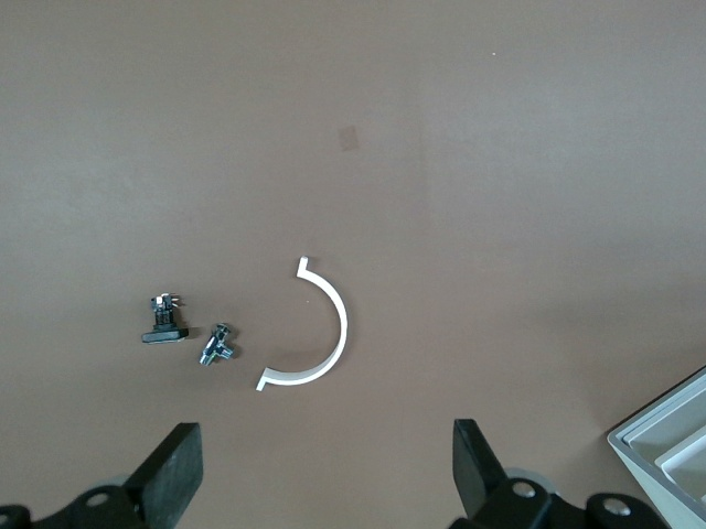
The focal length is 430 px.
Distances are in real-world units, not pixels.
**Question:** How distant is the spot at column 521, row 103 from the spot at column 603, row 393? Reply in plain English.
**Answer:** distance from the spot at column 603, row 393 to the spot at column 521, row 103 is roughly 42.8 cm

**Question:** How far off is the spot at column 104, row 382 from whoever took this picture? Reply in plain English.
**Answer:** From the viewpoint of this photo, the spot at column 104, row 382 is 60.3 cm away.

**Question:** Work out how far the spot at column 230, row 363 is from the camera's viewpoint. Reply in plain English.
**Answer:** The camera is separated from the spot at column 230, row 363 by 60.1 cm.

